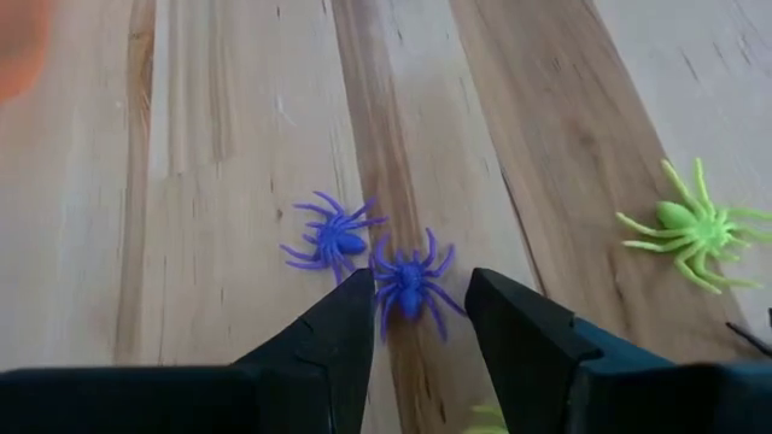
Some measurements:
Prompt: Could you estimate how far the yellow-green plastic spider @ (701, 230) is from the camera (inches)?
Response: 4.0

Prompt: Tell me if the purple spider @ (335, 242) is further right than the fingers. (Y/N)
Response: N

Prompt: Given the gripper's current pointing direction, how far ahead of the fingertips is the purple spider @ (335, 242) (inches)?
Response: 0.6

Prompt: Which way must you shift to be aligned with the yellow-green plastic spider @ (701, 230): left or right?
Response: right

